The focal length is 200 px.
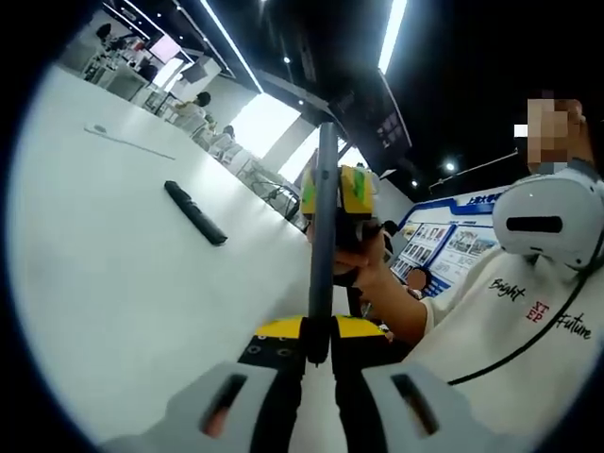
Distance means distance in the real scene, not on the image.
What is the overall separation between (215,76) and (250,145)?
10.148 ft

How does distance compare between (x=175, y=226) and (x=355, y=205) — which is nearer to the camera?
(x=355, y=205)

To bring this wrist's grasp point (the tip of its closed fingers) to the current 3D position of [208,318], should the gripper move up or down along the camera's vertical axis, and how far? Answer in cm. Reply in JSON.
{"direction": "down", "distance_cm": 2.6}

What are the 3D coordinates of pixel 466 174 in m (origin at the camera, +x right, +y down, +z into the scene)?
(2.499, -0.910, 2.471)

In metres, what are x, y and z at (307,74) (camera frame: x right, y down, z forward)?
(-0.156, -3.038, 3.005)

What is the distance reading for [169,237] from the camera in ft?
0.604

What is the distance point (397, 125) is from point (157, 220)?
1202mm

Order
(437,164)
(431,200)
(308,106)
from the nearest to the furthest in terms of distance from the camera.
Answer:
(437,164) < (431,200) < (308,106)

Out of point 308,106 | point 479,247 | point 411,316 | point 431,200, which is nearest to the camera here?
point 411,316

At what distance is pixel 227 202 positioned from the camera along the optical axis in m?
0.459

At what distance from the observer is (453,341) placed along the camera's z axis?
0.569 ft

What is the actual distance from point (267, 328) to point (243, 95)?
607.2 cm

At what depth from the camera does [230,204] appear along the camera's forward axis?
1.510 feet

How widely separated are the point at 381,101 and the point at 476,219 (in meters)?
2.017

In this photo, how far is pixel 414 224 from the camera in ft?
11.951

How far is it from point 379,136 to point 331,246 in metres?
1.064

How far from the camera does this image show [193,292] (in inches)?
6.03

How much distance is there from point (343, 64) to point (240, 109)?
3.335 m

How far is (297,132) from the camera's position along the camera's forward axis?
15.054ft

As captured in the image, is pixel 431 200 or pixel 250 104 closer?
pixel 431 200

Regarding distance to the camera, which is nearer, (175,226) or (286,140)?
(175,226)

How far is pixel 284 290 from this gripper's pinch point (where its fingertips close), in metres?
0.178

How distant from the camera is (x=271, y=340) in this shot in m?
0.081

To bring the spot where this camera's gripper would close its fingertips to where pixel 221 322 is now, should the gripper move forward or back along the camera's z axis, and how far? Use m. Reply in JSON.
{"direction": "forward", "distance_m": 0.024}

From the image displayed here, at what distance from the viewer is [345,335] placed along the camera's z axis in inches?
3.36

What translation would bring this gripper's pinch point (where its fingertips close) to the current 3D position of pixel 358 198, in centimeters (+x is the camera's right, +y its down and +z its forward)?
(3.5, -7.4, 2.3)

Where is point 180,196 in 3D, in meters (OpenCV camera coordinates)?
(-0.212, -0.051, 0.258)
